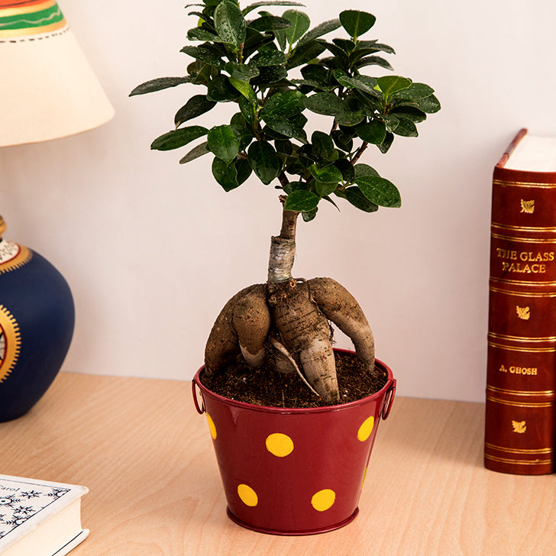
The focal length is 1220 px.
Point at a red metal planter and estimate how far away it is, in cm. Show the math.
Location: (294, 458)
Opposite edges: (219, 464), (369, 454)
Size in the image = √((369 − 219)² + (464 − 454)²) = 150 px
Physical size ≈ 9.9 cm
Depth = focal length × physical size / size in the image = 1220 × 9.9 / 150 = 80.5 cm
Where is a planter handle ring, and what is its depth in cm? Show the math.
Location: (389, 400)
Opposite edges: (383, 418), (394, 379)
Size in the image = √((394 − 383)² + (418 − 379)²) = 41 px
Physical size ≈ 2.8 cm
Depth = focal length × physical size / size in the image = 1220 × 2.8 / 41 = 83.3 cm
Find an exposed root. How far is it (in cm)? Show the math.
Location: (344, 315)
Opposite edges: (318, 278), (373, 367)
Size in the image = √((373 − 318)² + (367 − 278)²) = 105 px
Physical size ≈ 7.2 cm
Depth = focal length × physical size / size in the image = 1220 × 7.2 / 105 = 83.7 cm
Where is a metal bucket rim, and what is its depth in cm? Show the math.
Location: (299, 410)
Opposite edges: (195, 401), (394, 387)
Size in the image = √((394 − 195)² + (401 − 387)²) = 199 px
Physical size ≈ 13.0 cm
Depth = focal length × physical size / size in the image = 1220 × 13.0 / 199 = 79.7 cm
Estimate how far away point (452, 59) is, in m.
0.979
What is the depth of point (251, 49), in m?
0.769
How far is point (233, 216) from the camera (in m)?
1.058
